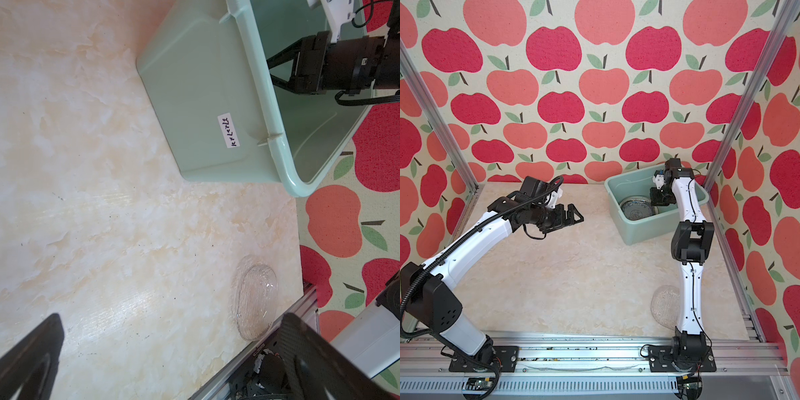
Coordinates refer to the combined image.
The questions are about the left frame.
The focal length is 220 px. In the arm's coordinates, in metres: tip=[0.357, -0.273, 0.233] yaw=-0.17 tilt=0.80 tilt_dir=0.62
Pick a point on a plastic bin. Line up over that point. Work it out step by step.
Plastic bin: at (203, 104)
Spot straight below the gripper: (63, 252)
Gap right in the picture ≈ 0.127 m
Gap up in the picture ≈ 0.166 m
Picture right, in the arm's axes = (cos(yaw), sin(yaw)) = (cos(-0.17), sin(-0.17)) = (0.986, -0.169)
Picture up, in the arm's axes = (-sin(yaw), cos(yaw)) = (0.169, 0.986)
Move = gap right × picture right + gap up × picture up = 0.127 × (0.986, -0.169) + 0.166 × (0.169, 0.986) = (0.153, 0.142) m
Target = tip + move = (0.357, -0.273) + (0.153, 0.142) = (0.510, -0.131) m
Length of the move = √(0.153² + 0.142²) = 0.209 m
Already lined up (within 0.02 m)? 0.209 ≥ 0.02, so no
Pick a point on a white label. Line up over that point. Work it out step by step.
White label: at (228, 130)
Spot straight below the gripper: (63, 252)
Gap right in the picture ≈ 0.145 m
Gap up in the picture ≈ 0.132 m
Picture right, in the arm's axes = (cos(yaw), sin(yaw)) = (cos(-0.17), sin(-0.17)) = (0.986, -0.169)
Picture up, in the arm's axes = (-sin(yaw), cos(yaw)) = (0.169, 0.986)
Move = gap right × picture right + gap up × picture up = 0.145 × (0.986, -0.169) + 0.132 × (0.169, 0.986) = (0.165, 0.106) m
Target = tip + move = (0.357, -0.273) + (0.165, 0.106) = (0.522, -0.167) m
Length of the move = √(0.165² + 0.106²) = 0.196 m
Already lined up (within 0.02 m)? 0.196 ≥ 0.02, so no
